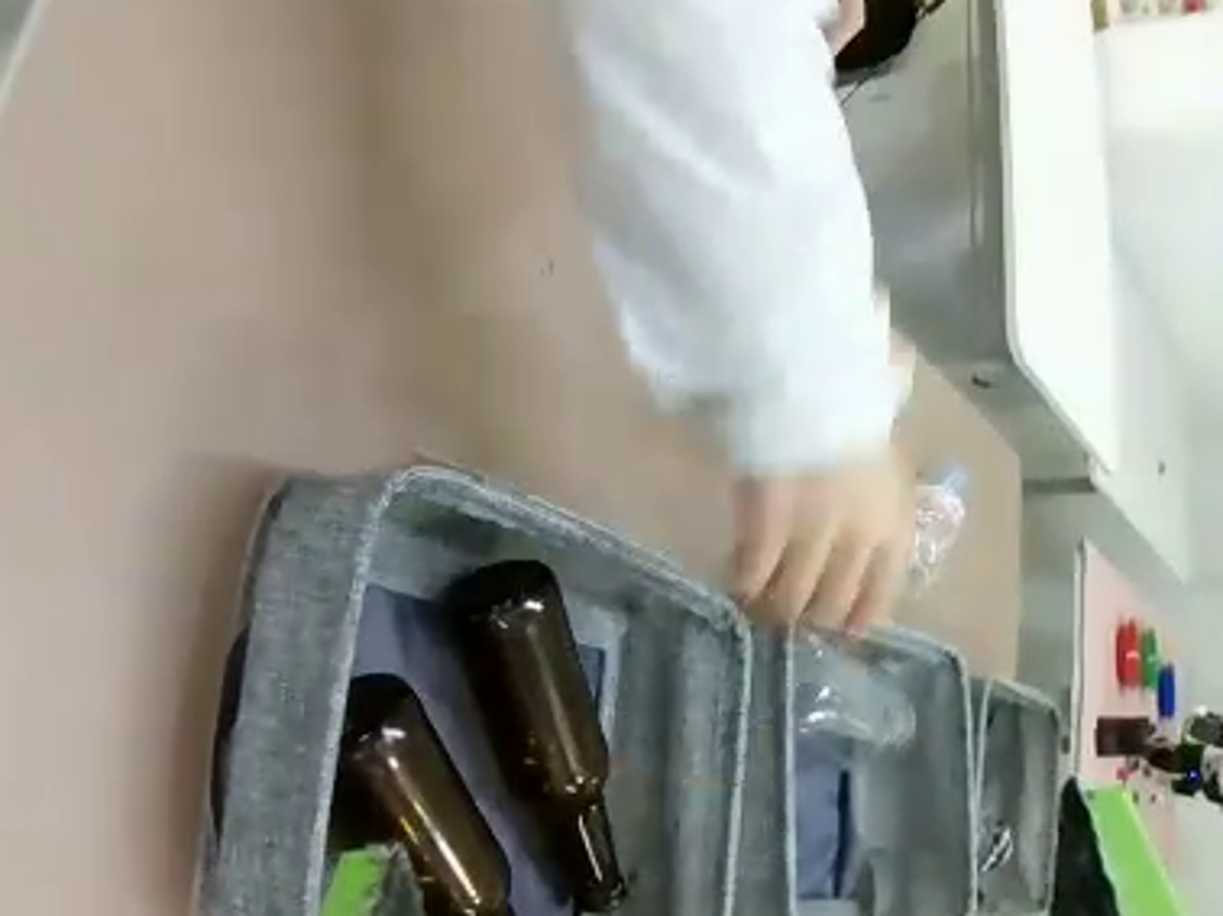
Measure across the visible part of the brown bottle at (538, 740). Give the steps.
Real span ≈ 5.1 cm
Edges: (499, 753), (601, 721)
Apparent span = √((601 − 499)² + (753 − 721)²) = 107 px
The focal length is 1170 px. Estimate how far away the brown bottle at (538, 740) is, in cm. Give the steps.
Depth = focal length × real span / apparent span = 1170 × 5.1 / 107 = 55.8 cm
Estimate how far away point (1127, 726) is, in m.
2.26
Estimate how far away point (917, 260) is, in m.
2.31
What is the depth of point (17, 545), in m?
0.37
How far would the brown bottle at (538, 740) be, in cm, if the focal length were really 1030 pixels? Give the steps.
Depth = focal length × real span / apparent span = 1030 × 5.1 / 107 = 49.1 cm
